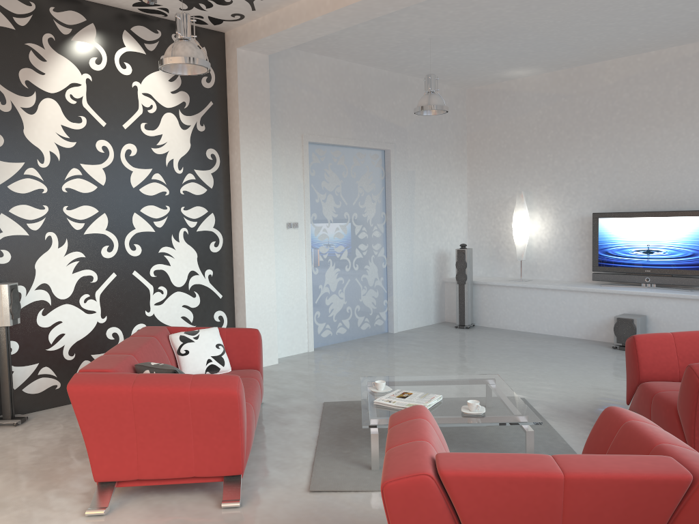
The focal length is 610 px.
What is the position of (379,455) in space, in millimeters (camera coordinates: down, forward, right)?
(1261, 3944, 193)

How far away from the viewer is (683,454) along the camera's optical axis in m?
2.07

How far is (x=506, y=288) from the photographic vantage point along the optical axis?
27.2 ft

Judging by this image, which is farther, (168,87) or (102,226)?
(168,87)

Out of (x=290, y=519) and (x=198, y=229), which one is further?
(x=198, y=229)

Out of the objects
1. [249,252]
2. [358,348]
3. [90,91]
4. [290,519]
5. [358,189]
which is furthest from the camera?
[358,189]

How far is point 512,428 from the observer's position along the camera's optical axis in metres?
4.39

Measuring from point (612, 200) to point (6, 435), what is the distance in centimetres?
709

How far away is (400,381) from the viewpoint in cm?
469

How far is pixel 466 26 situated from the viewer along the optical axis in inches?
245

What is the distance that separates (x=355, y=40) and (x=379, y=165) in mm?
1872

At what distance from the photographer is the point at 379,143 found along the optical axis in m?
7.90

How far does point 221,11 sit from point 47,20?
58.2 inches

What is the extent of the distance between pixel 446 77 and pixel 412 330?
3556 mm

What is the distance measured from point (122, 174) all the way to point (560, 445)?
4.30 metres

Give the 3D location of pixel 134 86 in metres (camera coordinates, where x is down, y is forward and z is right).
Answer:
(-1.61, 5.58, -1.98)

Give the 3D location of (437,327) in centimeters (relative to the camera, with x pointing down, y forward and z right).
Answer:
(93, 861, 125)

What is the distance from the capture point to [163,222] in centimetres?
582

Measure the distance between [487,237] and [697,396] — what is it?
19.3 ft

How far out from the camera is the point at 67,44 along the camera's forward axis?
5154 mm

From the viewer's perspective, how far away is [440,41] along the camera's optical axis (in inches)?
265

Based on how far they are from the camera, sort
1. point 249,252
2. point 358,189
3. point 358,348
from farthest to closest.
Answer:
point 358,189
point 358,348
point 249,252

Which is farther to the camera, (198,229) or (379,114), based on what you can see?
(379,114)
